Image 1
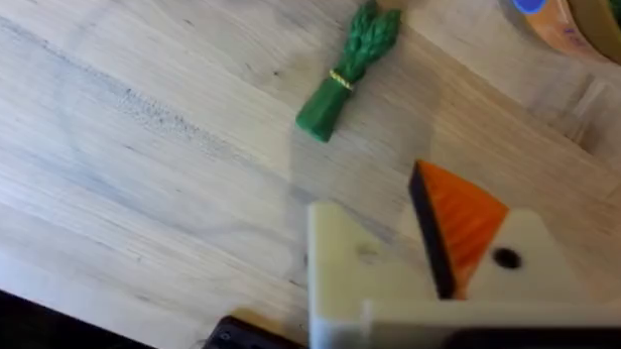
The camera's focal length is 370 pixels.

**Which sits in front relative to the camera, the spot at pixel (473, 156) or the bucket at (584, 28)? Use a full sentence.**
In this photo, of the spot at pixel (473, 156) and the bucket at (584, 28), the one closer to the camera is the bucket at (584, 28).

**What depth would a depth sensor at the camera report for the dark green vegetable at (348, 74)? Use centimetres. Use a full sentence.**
The dark green vegetable at (348, 74) appears at a camera distance of 26.5 cm.

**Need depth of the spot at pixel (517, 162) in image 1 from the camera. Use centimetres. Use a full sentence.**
Along the camera's viewing axis, the spot at pixel (517, 162) in image 1 is 29.4 cm out.

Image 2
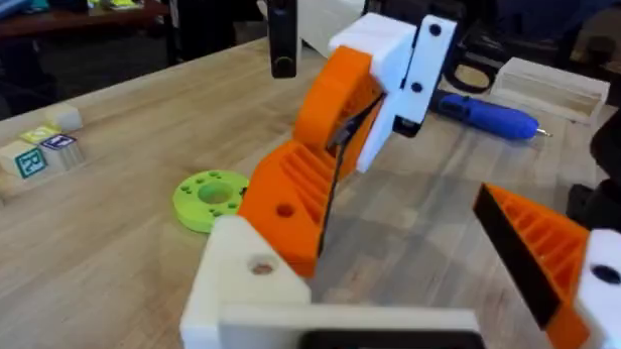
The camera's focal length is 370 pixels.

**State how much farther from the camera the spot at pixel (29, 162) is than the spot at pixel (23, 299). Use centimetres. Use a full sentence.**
The difference in camera distance, the spot at pixel (29, 162) minus the spot at pixel (23, 299), is 11.7 cm.

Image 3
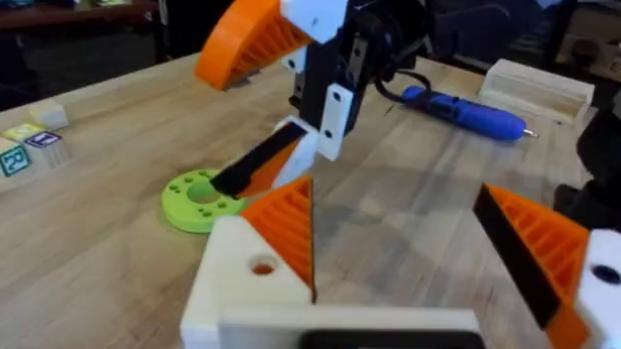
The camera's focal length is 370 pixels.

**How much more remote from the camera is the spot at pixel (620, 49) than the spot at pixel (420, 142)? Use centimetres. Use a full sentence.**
From the camera, the spot at pixel (620, 49) is more distant than the spot at pixel (420, 142) by 82.6 cm.

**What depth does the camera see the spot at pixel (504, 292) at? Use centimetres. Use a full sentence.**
The distance from the camera to the spot at pixel (504, 292) is 36.1 cm.

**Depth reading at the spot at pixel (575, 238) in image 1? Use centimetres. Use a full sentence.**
The spot at pixel (575, 238) in image 1 appears at a camera distance of 31.4 cm.

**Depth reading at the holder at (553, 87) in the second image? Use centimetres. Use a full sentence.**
From where the picture was taken, the holder at (553, 87) in the second image is about 70.6 cm away.

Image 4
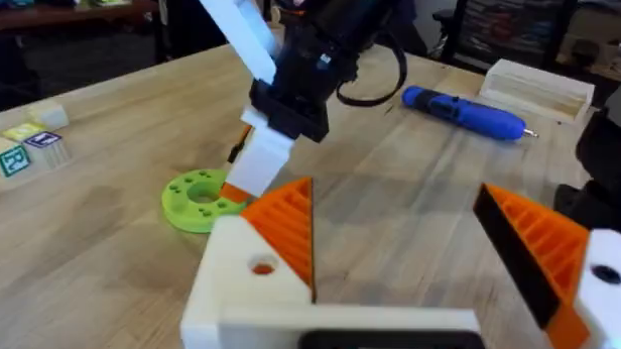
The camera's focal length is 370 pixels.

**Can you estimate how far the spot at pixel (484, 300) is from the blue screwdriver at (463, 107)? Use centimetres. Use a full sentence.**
The real-world distance between the blue screwdriver at (463, 107) and the spot at pixel (484, 300) is approximately 36.9 cm.

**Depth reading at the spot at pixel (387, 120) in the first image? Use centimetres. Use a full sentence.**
The distance between the lens and the spot at pixel (387, 120) in the first image is 28.3 cm.

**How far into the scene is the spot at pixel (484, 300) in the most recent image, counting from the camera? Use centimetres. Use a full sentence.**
Along the camera's viewing axis, the spot at pixel (484, 300) in the most recent image is 35.0 cm out.

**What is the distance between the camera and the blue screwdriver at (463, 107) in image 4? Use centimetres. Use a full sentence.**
The blue screwdriver at (463, 107) in image 4 is at a depth of 62.1 cm.

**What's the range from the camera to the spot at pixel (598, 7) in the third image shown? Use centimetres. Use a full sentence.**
The range from the camera to the spot at pixel (598, 7) in the third image shown is 140.1 cm.

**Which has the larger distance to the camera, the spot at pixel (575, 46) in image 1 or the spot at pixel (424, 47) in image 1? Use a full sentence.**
Of the spot at pixel (575, 46) in image 1 and the spot at pixel (424, 47) in image 1, the more distant from the viewpoint is the spot at pixel (424, 47) in image 1.

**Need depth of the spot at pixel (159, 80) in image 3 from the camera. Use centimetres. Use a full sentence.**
The distance between the lens and the spot at pixel (159, 80) in image 3 is 64.1 cm.

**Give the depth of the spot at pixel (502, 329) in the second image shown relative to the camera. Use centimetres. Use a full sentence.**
The distance between the lens and the spot at pixel (502, 329) in the second image shown is 32.4 cm.

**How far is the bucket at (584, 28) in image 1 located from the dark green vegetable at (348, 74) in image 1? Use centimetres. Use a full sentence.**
The distance from the bucket at (584, 28) in image 1 to the dark green vegetable at (348, 74) in image 1 is 14.0 cm.

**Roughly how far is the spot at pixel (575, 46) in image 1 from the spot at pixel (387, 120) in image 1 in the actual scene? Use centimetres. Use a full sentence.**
The spot at pixel (575, 46) in image 1 and the spot at pixel (387, 120) in image 1 sit about 12.3 cm from each other.

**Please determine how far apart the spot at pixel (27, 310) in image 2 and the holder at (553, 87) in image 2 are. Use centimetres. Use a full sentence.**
The direct distance between the spot at pixel (27, 310) in image 2 and the holder at (553, 87) in image 2 works out to 85.3 cm.

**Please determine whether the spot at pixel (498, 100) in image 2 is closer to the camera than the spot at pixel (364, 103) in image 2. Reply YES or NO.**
NO.

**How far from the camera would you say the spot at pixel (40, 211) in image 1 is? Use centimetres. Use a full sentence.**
The distance from the camera to the spot at pixel (40, 211) in image 1 is 29.4 cm.

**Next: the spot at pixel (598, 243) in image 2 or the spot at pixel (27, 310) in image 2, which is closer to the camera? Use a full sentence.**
Comparing the spot at pixel (598, 243) in image 2 with the spot at pixel (27, 310) in image 2, the nearer to the camera is the spot at pixel (598, 243) in image 2.

